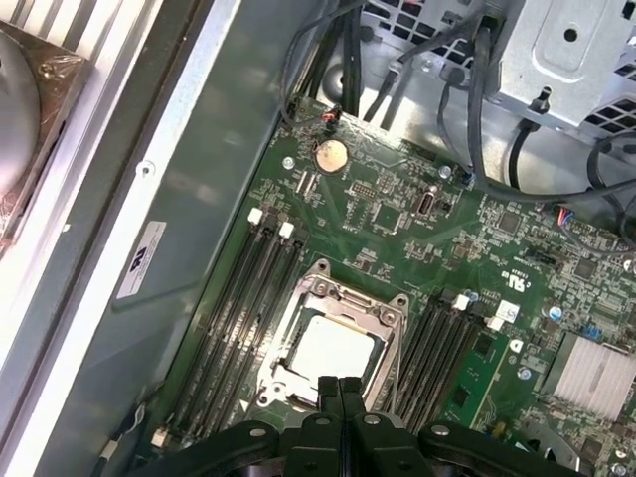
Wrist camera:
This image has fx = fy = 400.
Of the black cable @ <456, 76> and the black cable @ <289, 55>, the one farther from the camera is the black cable @ <456, 76>.
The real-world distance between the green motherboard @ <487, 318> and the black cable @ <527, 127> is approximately 0.13 m.
